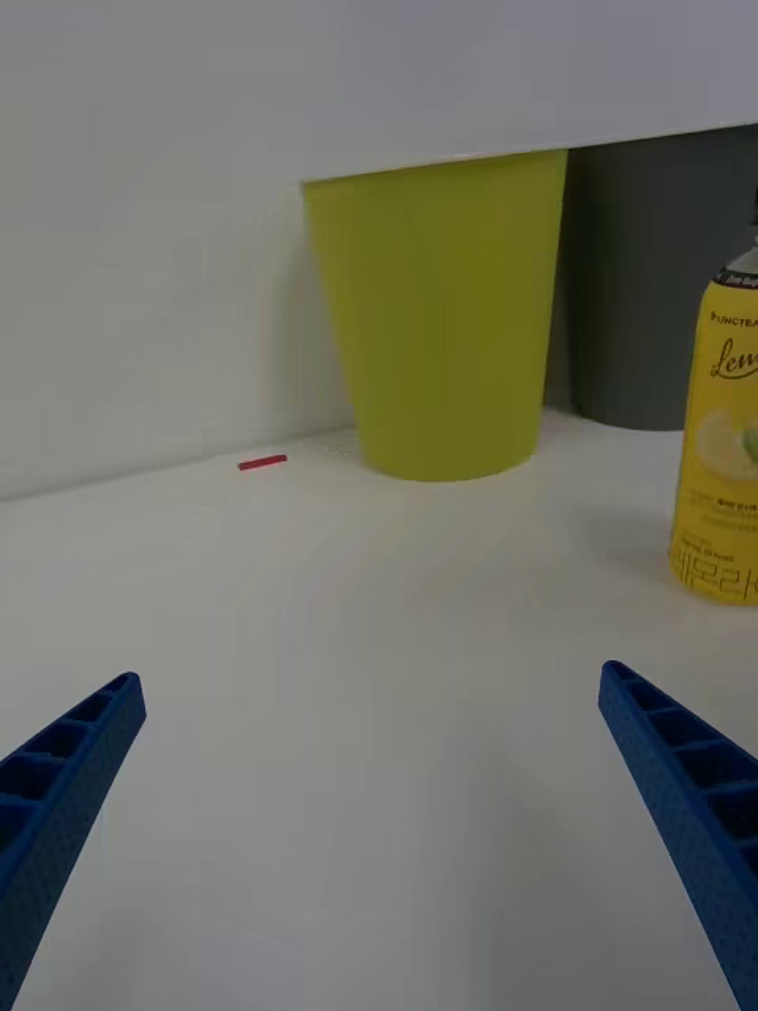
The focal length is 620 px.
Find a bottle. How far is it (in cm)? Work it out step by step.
Pixel: (722, 458)
Opposite edges: (713, 280), (713, 599)
Span in the image = 599 − 280 = 319 px
Actual span ≈ 16.2 cm
Depth = focal length × actual span ÷ span in the image = 620 × 16.2 ÷ 319 = 31.5 cm
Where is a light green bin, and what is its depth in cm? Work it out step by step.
Pixel: (442, 308)
Opposite edges: (433, 164), (473, 477)
Span in the image = √((473 − 433)² + (477 − 164)²) = 316 px
Actual span ≈ 22.6 cm
Depth = focal length × actual span ÷ span in the image = 620 × 22.6 ÷ 316 = 44.3 cm
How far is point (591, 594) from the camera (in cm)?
34.8
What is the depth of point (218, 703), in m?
0.310
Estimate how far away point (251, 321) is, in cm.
55.8
